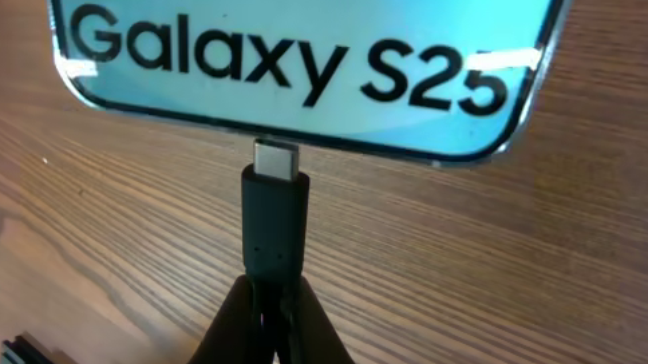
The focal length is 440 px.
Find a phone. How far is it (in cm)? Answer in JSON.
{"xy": [326, 22], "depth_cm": 6.0}
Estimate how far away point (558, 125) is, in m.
0.219
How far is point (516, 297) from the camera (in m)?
0.227
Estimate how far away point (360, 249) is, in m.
0.273
